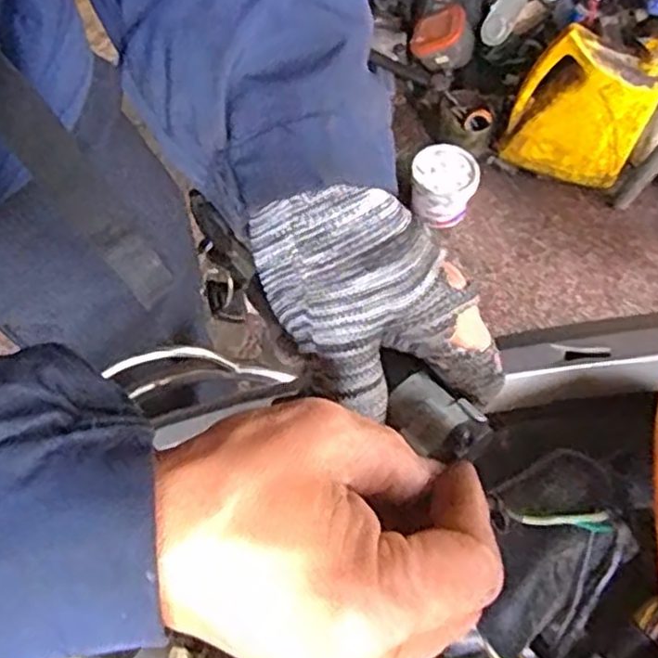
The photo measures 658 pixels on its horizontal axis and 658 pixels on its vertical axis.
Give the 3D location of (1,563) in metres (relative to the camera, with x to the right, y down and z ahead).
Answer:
(-0.087, 0.061, 0.198)

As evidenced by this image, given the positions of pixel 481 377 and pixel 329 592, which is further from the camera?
pixel 481 377

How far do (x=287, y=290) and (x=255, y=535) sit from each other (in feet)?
0.283

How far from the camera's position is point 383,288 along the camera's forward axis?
254 millimetres

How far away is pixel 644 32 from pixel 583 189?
302 mm

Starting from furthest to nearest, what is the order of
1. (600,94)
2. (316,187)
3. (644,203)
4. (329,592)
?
(644,203)
(600,94)
(316,187)
(329,592)

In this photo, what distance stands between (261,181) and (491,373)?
4.53 inches

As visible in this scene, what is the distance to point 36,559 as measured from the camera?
19.9 centimetres

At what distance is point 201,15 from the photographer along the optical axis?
250 mm

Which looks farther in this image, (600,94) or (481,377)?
(600,94)

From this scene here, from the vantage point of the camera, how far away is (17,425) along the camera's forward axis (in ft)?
0.694

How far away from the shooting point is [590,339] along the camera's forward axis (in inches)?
14.72

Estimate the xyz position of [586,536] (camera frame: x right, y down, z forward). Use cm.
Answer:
(10.2, 8.1, 29.8)

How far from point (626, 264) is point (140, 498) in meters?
1.259

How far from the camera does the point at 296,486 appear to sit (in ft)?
0.686

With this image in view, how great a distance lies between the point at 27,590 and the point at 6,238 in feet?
1.196

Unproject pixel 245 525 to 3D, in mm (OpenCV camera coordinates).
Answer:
(-23, 53, 204)

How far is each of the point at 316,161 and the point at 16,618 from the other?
164 mm

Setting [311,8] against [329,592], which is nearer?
[329,592]

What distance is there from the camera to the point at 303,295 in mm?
251

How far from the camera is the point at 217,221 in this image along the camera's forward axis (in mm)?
332

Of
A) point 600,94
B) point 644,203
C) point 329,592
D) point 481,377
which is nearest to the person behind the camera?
point 329,592

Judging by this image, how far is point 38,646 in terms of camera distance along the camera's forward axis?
0.209 metres
